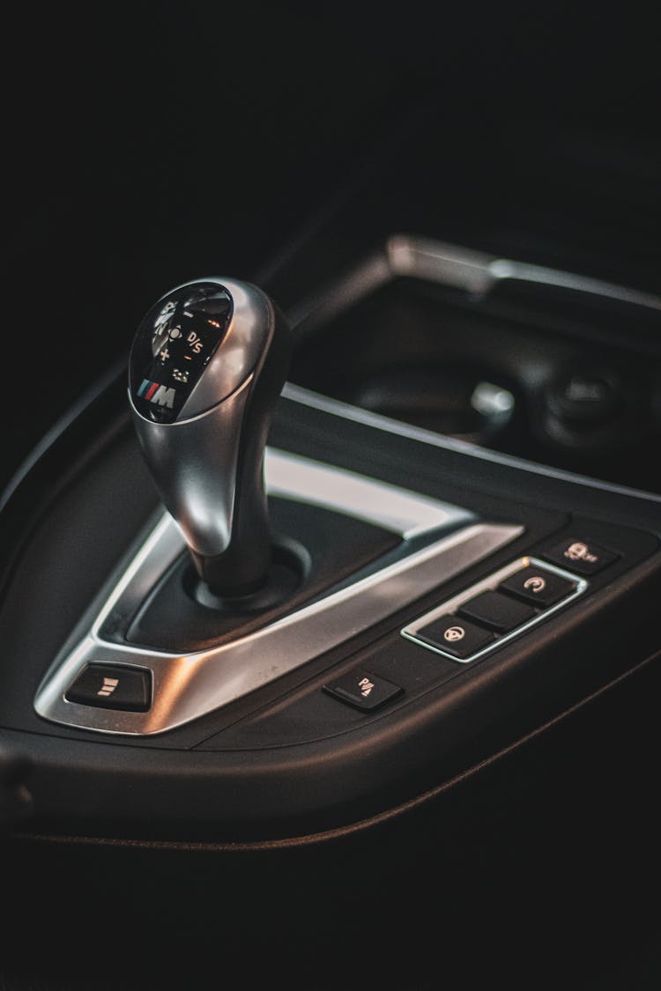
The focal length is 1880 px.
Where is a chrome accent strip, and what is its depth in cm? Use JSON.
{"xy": [280, 637], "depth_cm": 63.9}
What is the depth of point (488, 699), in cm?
61.0
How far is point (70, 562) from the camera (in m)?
0.694
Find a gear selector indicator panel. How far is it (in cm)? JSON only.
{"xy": [176, 348], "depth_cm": 58.7}
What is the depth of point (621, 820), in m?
0.683
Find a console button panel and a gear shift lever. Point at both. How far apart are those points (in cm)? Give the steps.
Console button panel: at (494, 609), depth ~ 64.3 cm
Gear shift lever: at (212, 421), depth ~ 59.3 cm
Difference in the image plane ~ 11.2 cm
Depth difference = 64.3 - 59.3 = 5.0 cm
Straight-line distance = sqrt(difference in the image plane**2 + depth difference**2) = sqrt(11.2**2 + 5.0**2) = 12.3 cm
